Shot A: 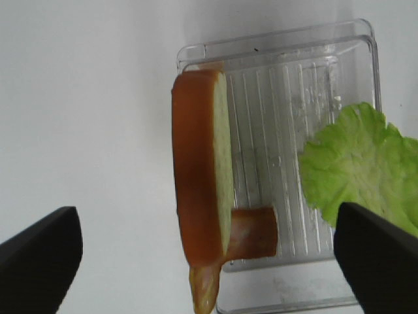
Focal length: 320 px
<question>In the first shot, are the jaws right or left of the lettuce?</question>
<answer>left</answer>
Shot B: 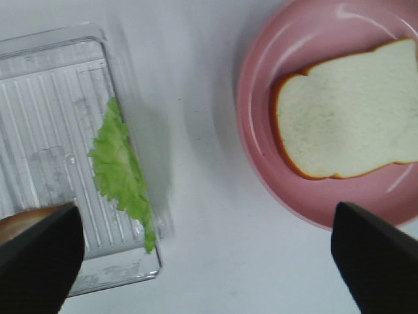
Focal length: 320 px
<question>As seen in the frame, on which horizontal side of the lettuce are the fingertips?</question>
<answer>right</answer>
